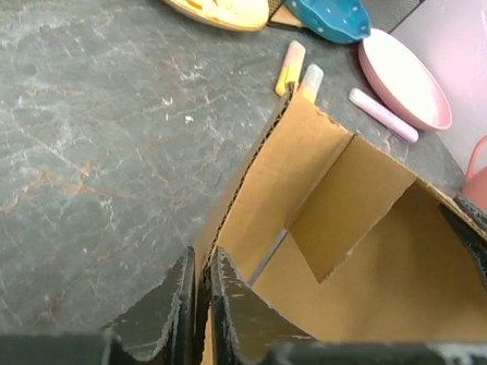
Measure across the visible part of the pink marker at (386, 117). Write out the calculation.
Real size ≈ 12.0 cm
Edge pixels: (350, 91), (417, 140)
Apparent size = √((417 − 350)² + (140 − 91)²) = 83 px
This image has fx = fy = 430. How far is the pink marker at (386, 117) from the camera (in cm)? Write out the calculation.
Distance = focal length × real size ÷ apparent size = 430 × 12.0 ÷ 83 = 62.2 cm
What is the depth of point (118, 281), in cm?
27.2
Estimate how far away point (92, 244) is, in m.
0.275
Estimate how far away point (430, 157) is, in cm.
63.0
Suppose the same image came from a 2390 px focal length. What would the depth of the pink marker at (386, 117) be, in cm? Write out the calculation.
Distance = focal length × real size ÷ apparent size = 2390 × 12.0 ÷ 83 = 345.5 cm
